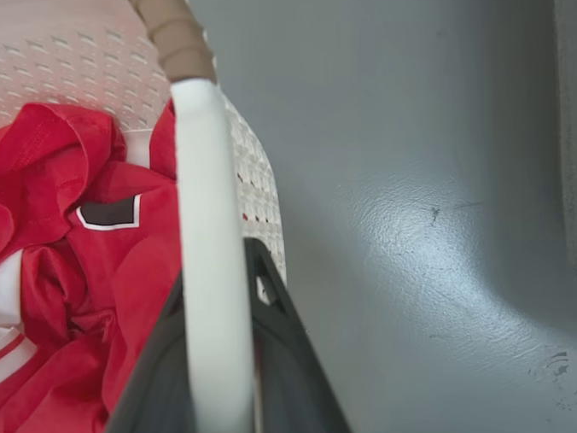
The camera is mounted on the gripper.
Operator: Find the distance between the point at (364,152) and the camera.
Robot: 23.9 centimetres
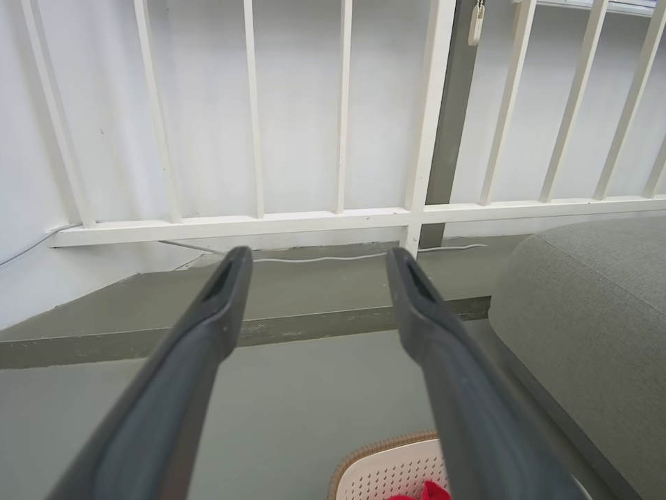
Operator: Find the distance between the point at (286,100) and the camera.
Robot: 90.1 centimetres
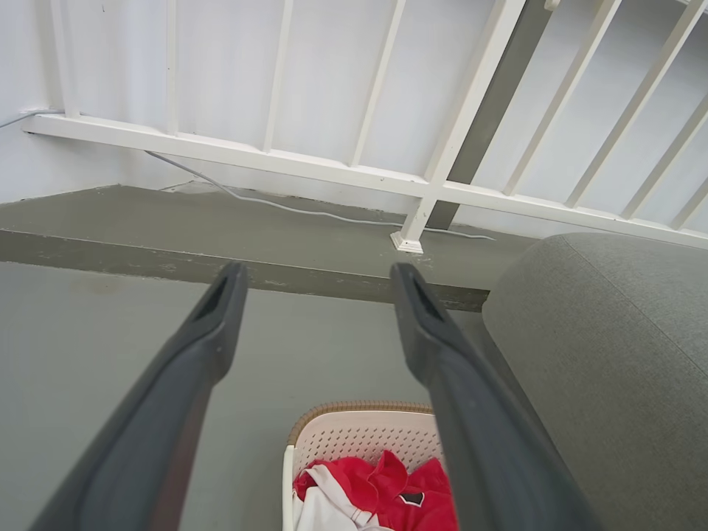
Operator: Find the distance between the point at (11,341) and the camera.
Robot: 49.5 centimetres
